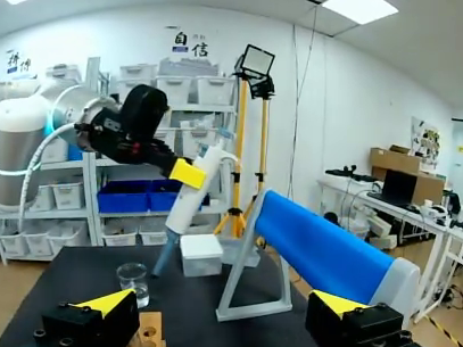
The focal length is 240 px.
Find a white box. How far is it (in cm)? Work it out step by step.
Location: (200, 249)
Edge pixels: (182, 256), (222, 254)
Apparent size = √((222 - 182)² + (256 - 254)²) = 40 px
Actual size ≈ 10.5 cm
Depth = focal length × actual size / apparent size = 240 × 10.5 / 40 = 63.0 cm
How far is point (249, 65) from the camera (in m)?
1.53
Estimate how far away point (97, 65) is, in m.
1.44
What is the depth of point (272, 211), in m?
0.36
